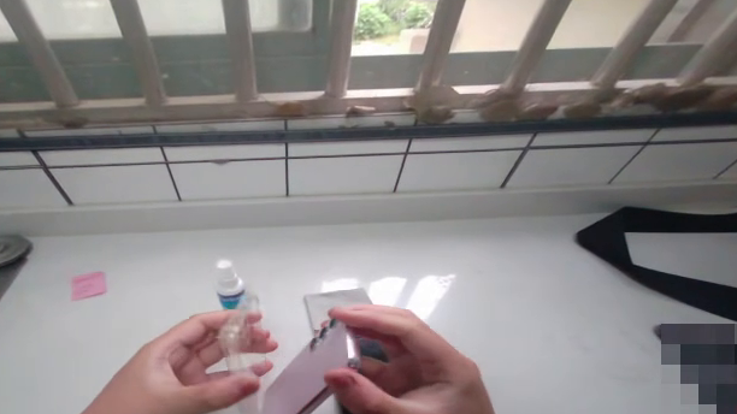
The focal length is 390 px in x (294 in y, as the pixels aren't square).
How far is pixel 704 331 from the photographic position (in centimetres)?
46.5

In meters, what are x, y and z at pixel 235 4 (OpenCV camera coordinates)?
(-0.125, -0.244, 0.377)

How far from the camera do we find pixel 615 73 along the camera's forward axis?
534 mm

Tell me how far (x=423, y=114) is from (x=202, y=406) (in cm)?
44.1

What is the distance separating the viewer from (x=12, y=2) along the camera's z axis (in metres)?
0.33

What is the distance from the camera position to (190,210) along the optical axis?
19.93 inches

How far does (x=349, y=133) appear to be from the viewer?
485 mm

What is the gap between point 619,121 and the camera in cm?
56.1

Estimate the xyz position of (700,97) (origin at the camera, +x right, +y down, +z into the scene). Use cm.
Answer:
(35.4, -15.2, 56.0)

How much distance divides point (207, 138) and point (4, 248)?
35.0 centimetres

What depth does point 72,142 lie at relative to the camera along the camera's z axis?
406 millimetres

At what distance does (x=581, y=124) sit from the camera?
1.815 ft

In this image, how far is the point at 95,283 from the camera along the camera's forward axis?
41.0 centimetres

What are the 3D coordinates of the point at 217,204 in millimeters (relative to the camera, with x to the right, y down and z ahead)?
(-209, -7, 515)
